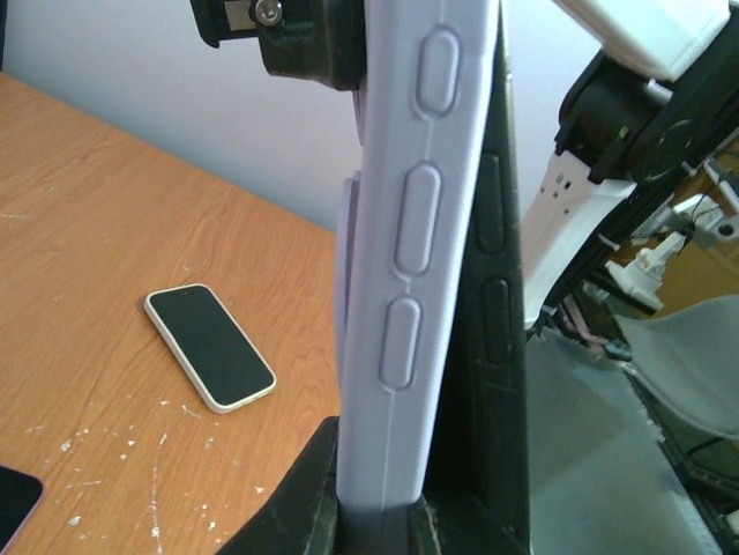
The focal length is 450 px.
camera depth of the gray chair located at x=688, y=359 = 124.2 centimeters
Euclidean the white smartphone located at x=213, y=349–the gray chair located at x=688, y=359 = 132.4 centimeters
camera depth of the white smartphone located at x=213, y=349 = 44.9 centimeters
